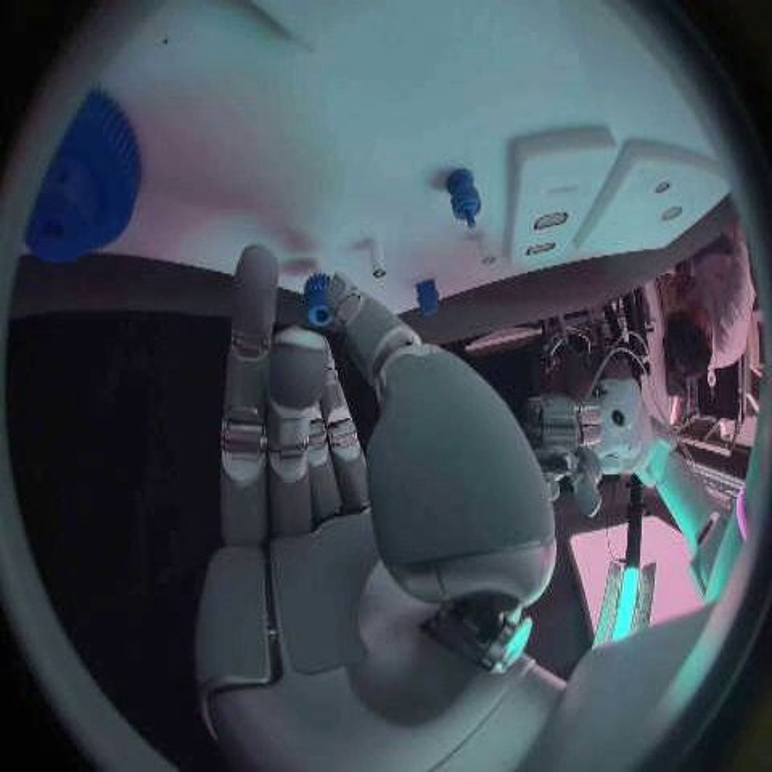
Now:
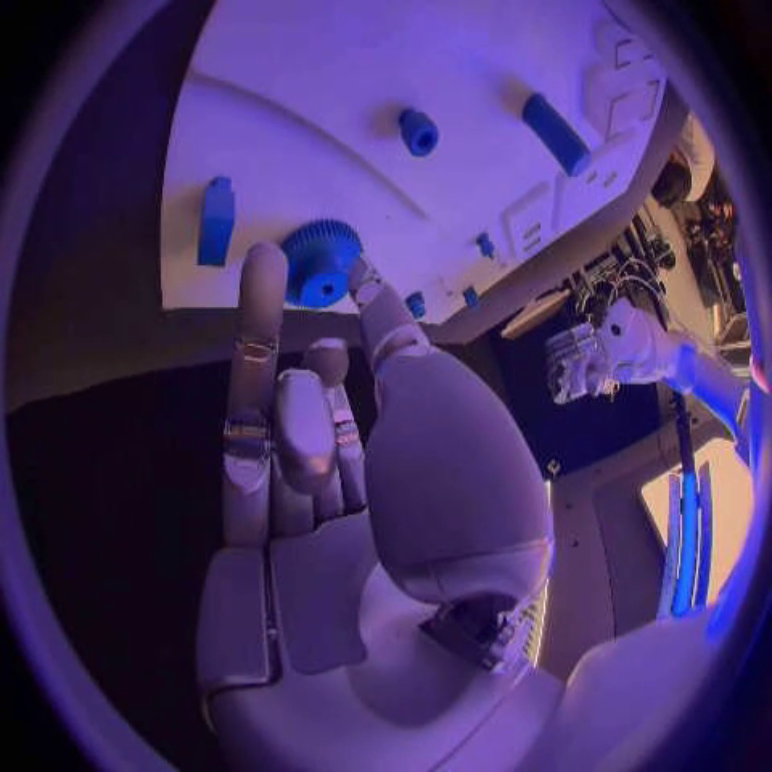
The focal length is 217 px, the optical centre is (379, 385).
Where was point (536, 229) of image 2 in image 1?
[558, 222]
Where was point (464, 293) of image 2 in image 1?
[418, 287]
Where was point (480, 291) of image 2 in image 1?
[440, 295]
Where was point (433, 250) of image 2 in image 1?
[338, 161]
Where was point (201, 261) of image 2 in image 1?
moved
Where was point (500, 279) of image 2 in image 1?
[477, 285]
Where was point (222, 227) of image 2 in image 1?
moved
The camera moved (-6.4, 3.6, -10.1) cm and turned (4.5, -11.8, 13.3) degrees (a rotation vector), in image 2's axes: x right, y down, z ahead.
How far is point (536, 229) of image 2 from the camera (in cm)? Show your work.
In image 1: (558, 222)
Lens distortion: too large to triangulate
Depth: about 17.9 cm
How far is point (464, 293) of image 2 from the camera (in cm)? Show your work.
In image 1: (418, 287)
Lens distortion: too large to triangulate
Depth: about 29.0 cm
